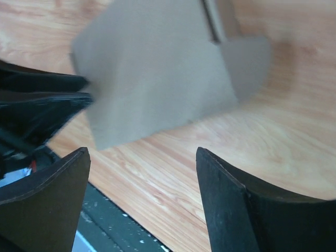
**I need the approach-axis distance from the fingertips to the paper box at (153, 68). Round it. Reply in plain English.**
Projected onto the approach axis, the distance from the fingertips to the paper box at (153, 68) comes to 3 in.

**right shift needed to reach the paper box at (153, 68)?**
yep

